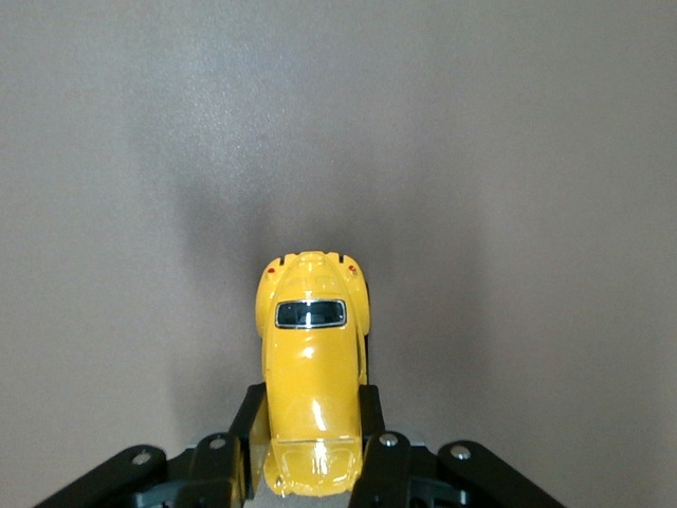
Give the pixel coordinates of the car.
(313, 365)
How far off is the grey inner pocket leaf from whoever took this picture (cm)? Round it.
I can't answer that: there isn't a grey inner pocket leaf in the photo.
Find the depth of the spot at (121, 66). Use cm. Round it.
16 cm.
